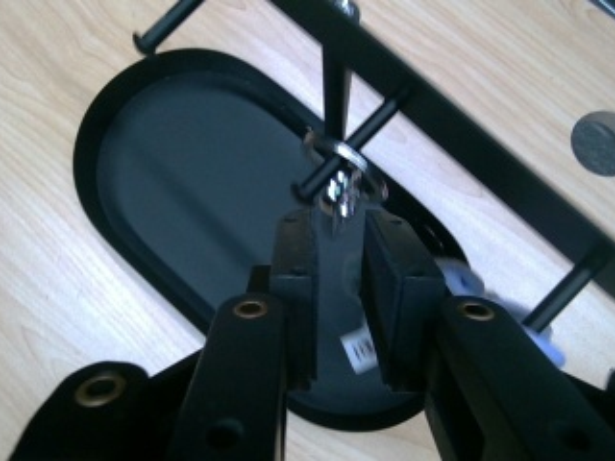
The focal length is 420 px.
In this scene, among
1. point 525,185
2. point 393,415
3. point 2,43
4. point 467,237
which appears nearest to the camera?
point 525,185

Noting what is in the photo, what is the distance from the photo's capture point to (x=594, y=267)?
0.11 meters

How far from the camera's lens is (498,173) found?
111mm

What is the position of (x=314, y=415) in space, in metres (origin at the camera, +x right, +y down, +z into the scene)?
(0.004, 0.123, 0.276)

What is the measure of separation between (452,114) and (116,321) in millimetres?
268

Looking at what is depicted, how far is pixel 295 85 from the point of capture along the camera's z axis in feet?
1.02

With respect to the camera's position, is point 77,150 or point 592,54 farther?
point 592,54

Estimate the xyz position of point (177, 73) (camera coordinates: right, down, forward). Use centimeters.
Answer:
(-9.6, -11.5, 30.6)

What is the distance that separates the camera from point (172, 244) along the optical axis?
11.63 inches

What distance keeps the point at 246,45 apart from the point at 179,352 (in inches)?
9.10

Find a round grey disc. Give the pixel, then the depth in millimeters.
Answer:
[604, 143], 303 millimeters

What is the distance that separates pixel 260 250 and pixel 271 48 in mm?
154

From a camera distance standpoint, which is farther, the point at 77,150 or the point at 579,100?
the point at 579,100

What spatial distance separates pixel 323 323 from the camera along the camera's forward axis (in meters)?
0.28

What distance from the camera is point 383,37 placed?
31.7 centimetres

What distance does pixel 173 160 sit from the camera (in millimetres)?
304

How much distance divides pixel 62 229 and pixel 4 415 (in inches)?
5.20

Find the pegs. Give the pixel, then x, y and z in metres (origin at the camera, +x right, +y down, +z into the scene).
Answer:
(369, 123), at (0.017, -0.029, 0.116)

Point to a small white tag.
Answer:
[358, 348]

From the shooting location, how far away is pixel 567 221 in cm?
10.4
